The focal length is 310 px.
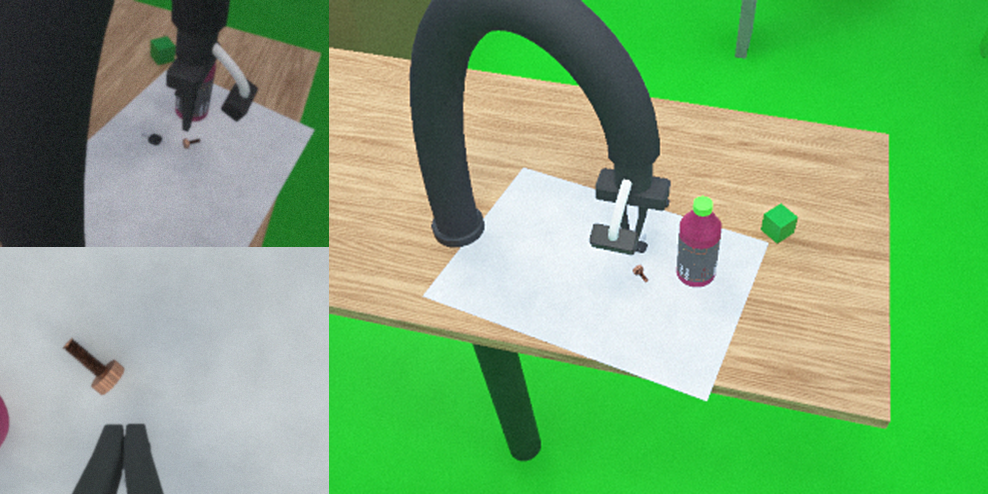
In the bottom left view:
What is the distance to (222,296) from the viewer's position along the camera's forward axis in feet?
0.524

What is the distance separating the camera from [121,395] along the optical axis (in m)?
0.179

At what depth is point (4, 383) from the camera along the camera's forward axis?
0.170m

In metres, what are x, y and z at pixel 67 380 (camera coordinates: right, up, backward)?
(-0.055, -0.006, -0.172)

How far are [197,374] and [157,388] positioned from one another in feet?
0.080

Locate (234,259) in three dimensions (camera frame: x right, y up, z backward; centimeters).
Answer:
(3.3, 5.4, -15.3)

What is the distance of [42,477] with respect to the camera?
200mm

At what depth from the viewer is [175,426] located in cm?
19.1

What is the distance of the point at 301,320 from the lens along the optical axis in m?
0.169

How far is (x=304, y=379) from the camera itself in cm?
18.4

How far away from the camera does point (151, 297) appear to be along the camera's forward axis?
15.7 centimetres

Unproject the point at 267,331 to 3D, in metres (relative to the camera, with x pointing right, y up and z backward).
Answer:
(0.054, 0.021, -0.169)

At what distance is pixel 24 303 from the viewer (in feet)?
0.502
